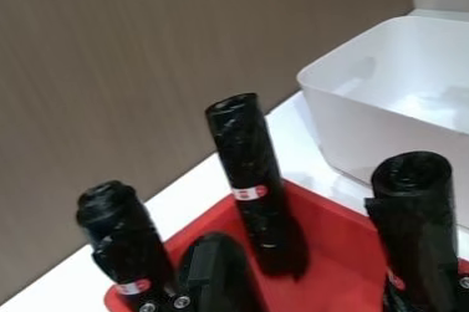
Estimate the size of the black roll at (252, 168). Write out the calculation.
Physical size ≈ 15.7 cm
Edges: (228, 99), (289, 274)
Size in the image = √((289 − 228)² + (274 − 99)²) = 185 px
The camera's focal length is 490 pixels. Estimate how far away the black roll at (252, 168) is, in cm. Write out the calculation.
Distance = focal length × physical size / size in the image = 490 × 15.7 / 185 = 41.6 cm
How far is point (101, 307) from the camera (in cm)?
45.3
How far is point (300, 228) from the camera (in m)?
0.43
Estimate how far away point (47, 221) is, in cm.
50.3
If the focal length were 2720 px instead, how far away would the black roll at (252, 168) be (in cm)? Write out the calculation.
Distance = focal length × physical size / size in the image = 2720 × 15.7 / 185 = 230.8 cm
